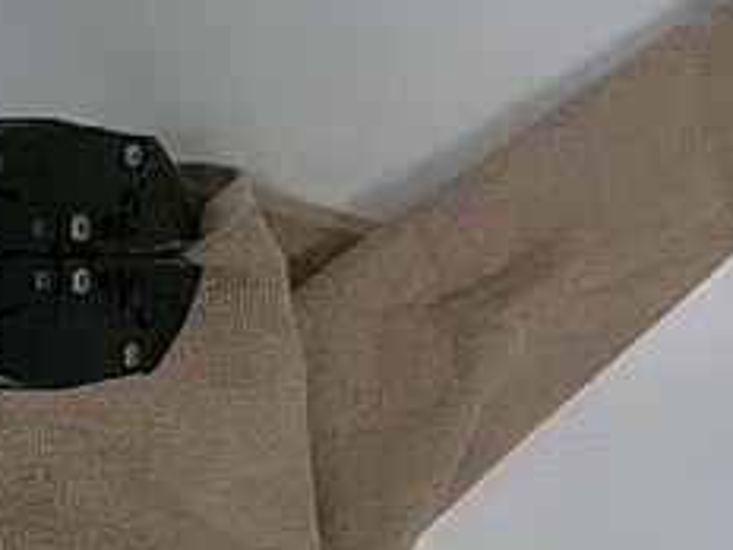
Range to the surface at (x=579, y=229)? 36.9 centimeters
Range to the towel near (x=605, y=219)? 37.3 centimeters
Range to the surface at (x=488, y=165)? 34.7 centimeters
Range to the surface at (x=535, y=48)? 35.3 centimeters
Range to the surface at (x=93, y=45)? 27.7 centimeters
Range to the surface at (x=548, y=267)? 36.1 centimeters
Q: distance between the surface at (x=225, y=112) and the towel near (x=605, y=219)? 21.1 centimeters
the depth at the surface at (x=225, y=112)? 30.1 centimeters
